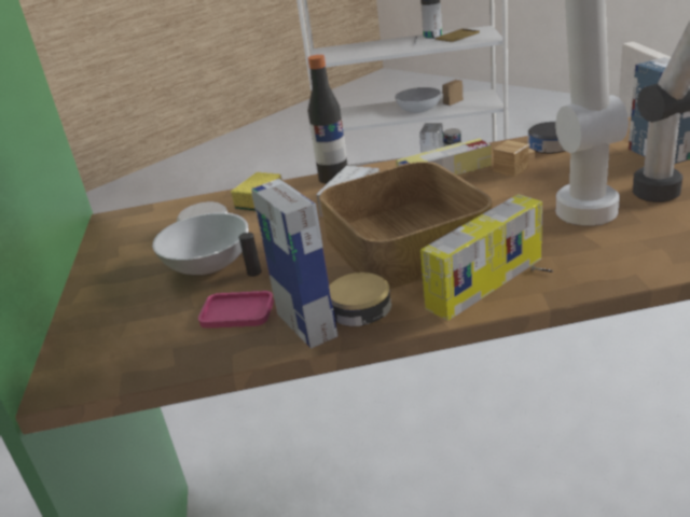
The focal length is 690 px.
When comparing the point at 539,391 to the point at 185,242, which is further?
the point at 539,391

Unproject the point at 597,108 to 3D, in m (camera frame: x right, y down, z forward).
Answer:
(0.355, -0.211, 0.972)

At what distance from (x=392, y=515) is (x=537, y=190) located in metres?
0.829

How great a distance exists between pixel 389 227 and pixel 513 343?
1055mm

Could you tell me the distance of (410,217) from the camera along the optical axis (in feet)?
3.732

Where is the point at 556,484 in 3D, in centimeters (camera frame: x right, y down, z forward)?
(48.4, 51.6, 158.1)

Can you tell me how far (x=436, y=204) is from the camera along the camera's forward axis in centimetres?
116.6

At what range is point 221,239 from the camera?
1.130 meters

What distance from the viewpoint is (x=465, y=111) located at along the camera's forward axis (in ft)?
7.893

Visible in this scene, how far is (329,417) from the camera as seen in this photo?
6.113ft

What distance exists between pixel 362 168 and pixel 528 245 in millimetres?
389

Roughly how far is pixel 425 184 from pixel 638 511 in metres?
0.898

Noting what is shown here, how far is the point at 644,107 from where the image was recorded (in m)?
1.033

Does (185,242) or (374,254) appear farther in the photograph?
(185,242)

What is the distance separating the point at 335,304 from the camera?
891 millimetres

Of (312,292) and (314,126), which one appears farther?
(314,126)

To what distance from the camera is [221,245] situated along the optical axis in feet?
3.694
